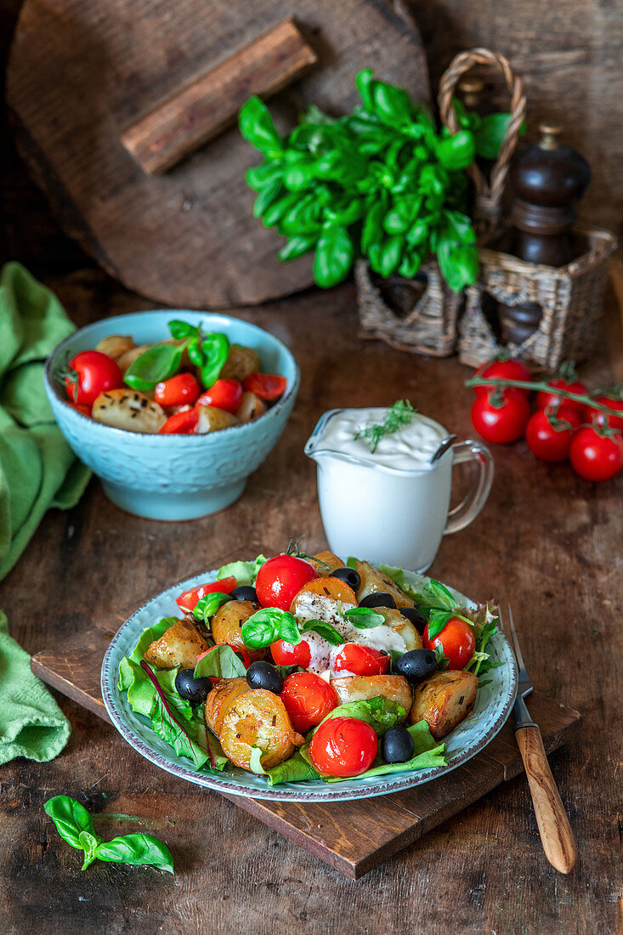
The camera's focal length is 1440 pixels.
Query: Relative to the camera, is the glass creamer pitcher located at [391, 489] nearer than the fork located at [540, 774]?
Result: no
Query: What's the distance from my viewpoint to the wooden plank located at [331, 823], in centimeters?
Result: 71.5 cm
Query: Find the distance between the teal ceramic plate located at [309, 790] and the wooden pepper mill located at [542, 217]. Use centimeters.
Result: 57.4 cm
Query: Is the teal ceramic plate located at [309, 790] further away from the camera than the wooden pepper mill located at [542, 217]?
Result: no
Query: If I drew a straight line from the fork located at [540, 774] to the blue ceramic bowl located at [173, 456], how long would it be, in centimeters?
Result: 33.0 cm
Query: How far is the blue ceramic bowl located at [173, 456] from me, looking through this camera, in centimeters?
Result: 92.6 cm
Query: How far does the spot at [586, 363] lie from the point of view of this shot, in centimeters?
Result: 120.2 cm
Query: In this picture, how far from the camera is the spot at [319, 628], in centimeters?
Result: 72.2 cm
